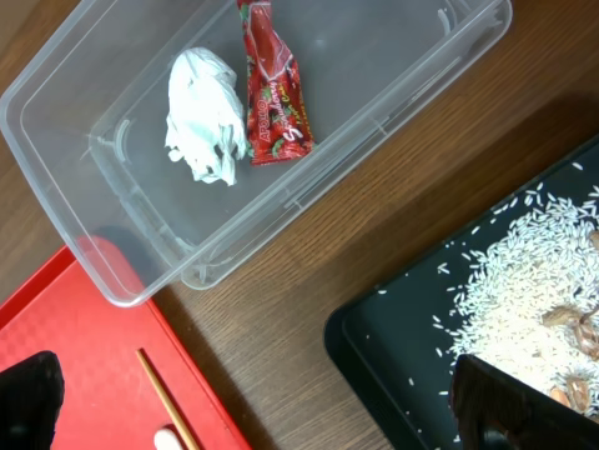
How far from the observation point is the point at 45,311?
1.226ft

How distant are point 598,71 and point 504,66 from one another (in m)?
0.06

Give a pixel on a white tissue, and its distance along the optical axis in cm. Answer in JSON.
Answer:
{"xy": [204, 119], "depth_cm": 31.4}

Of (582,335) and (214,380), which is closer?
(582,335)

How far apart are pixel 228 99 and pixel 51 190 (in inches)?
5.73

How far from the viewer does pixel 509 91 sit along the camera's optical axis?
30.0 centimetres

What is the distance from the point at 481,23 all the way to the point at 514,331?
201 mm

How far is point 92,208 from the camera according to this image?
29.4cm

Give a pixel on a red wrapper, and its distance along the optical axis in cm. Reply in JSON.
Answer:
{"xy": [272, 93], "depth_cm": 31.2}

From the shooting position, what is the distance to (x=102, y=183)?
34.9 centimetres

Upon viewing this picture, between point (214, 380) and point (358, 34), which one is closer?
point (358, 34)

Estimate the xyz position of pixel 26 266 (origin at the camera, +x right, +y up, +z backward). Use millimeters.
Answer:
(-278, -43, -384)

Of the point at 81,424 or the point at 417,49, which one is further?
the point at 81,424

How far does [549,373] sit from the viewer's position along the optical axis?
28.9 centimetres

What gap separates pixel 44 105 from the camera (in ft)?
0.93

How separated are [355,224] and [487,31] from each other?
0.536 ft

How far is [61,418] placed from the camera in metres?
0.37

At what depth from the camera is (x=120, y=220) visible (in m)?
0.35

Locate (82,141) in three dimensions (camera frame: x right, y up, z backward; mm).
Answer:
(-195, 75, -345)
